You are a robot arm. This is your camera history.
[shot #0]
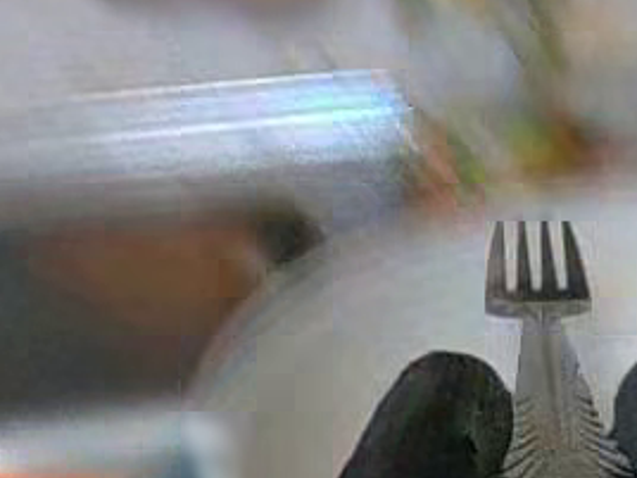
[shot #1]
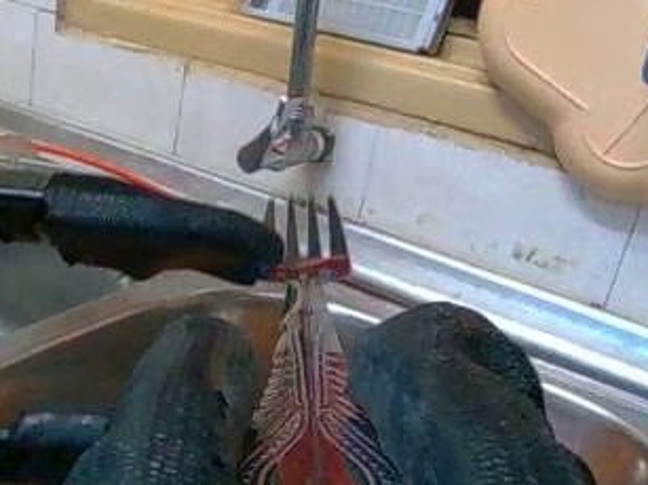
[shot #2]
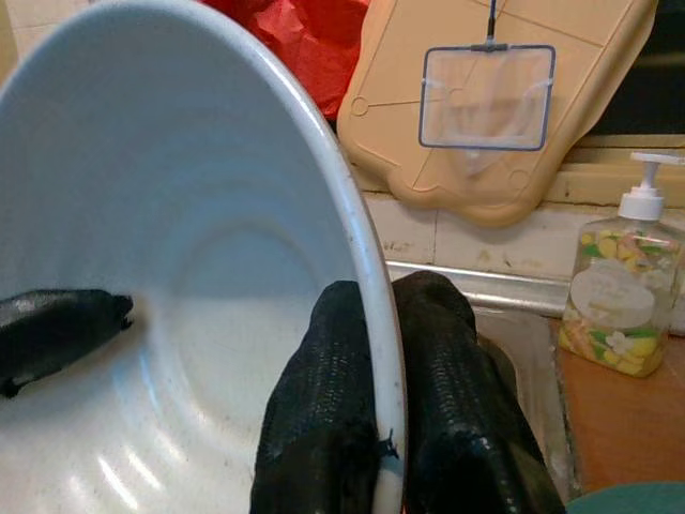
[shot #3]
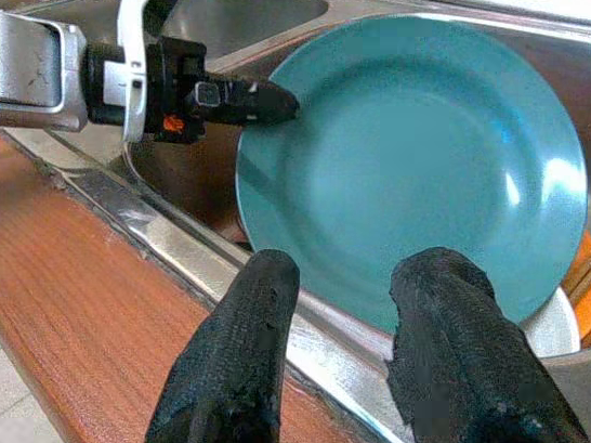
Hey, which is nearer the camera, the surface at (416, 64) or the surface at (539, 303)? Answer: the surface at (539, 303)
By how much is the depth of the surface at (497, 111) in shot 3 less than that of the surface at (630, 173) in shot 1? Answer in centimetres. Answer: 23.8 cm
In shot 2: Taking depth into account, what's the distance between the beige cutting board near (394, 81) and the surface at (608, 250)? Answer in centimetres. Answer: around 30.2 cm
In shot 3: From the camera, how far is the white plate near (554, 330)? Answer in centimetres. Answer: around 25.7 cm
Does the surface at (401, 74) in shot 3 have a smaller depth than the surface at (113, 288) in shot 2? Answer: no
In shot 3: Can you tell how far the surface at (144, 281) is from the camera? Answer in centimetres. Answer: around 21.3 cm
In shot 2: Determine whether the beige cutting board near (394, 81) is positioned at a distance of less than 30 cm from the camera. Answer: no
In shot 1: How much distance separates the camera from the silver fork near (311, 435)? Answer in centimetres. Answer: around 9.1 cm
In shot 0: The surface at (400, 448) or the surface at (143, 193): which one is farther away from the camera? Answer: the surface at (143, 193)
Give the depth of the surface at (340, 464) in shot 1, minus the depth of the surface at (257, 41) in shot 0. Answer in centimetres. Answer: -50.8 cm
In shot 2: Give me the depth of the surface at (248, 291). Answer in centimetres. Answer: around 13.2 cm
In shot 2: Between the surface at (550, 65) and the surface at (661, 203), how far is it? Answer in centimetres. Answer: around 17.1 cm
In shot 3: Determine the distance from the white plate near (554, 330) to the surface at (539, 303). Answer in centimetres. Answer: around 1.8 cm
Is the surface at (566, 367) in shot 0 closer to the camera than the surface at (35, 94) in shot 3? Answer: yes
